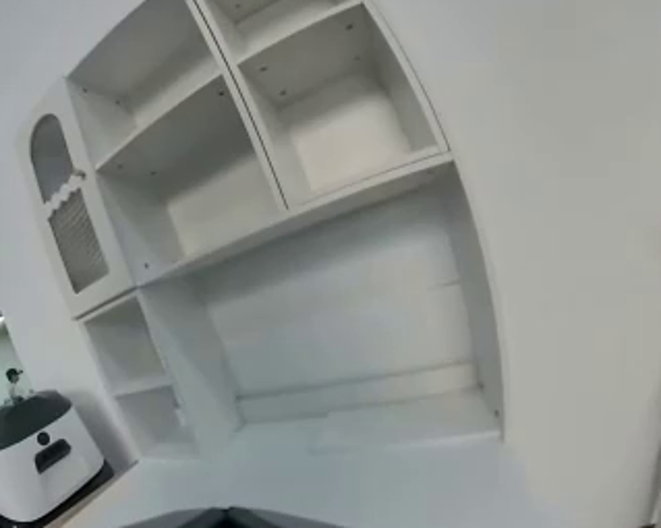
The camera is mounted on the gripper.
Tell me the distance between the camera and point (125, 212).
about 27.2 inches
Tell me the distance between the camera and point (432, 411).
about 27.1 inches
Tell me the distance between the camera and point (108, 168).
about 26.1 inches
Tell me the distance between the camera and point (239, 71).
about 22.5 inches
